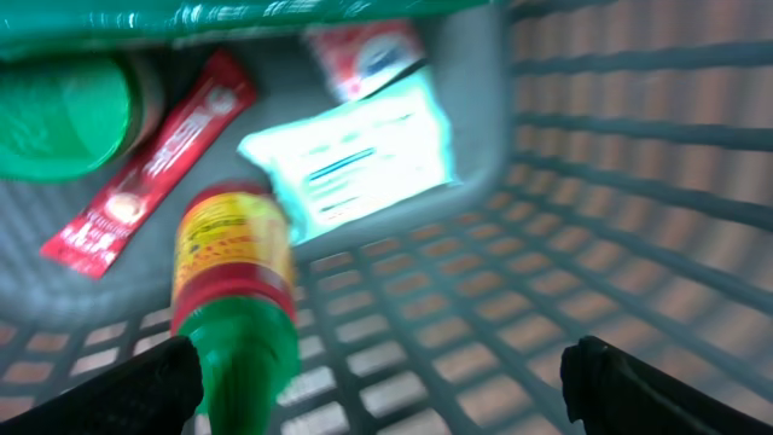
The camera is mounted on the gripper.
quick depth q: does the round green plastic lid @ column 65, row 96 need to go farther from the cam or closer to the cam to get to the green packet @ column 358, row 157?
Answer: farther
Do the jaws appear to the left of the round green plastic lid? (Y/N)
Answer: N
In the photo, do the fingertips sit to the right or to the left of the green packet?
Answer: right
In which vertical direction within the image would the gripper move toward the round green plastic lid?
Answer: up
